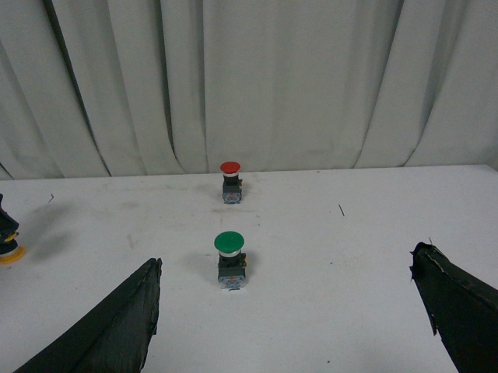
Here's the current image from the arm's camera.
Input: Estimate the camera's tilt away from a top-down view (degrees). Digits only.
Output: 59
